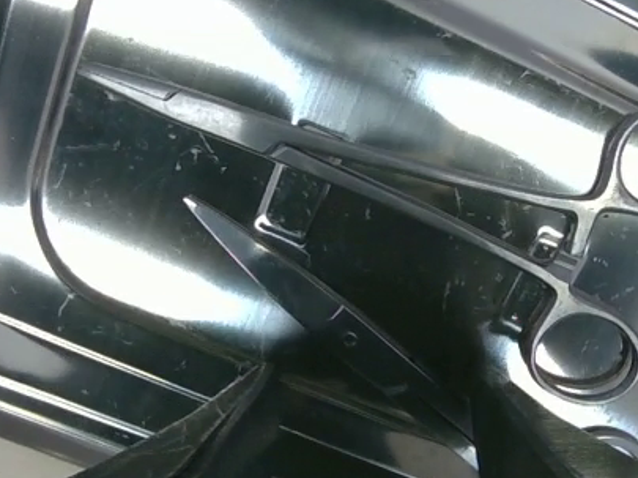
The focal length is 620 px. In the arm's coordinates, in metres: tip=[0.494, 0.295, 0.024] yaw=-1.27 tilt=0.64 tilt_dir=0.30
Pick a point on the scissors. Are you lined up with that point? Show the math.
Scissors: at (281, 141)
Spot straight below the gripper: (373, 377)
Offset right in the image: about -0.020 m
Offset up in the image: about 0.055 m
Image right, in the arm's axes = (cos(yaw), sin(yaw)) = (cos(-1.27), sin(-1.27)) = (0.296, -0.955)
Image up, in the arm's axes = (-sin(yaw), cos(yaw)) = (0.955, 0.296)
Move = offset right * image right + offset up * image up = -0.020 * (0.296, -0.955) + 0.055 * (0.955, 0.296) = (0.047, 0.035) m
Target = tip + move = (0.494, 0.295) + (0.047, 0.035) = (0.541, 0.330) m
Length of the move = sqrt(0.047^2 + 0.035^2) = 0.059 m
Lined up (within 0.02 m)? 0.059 >= 0.02, so no
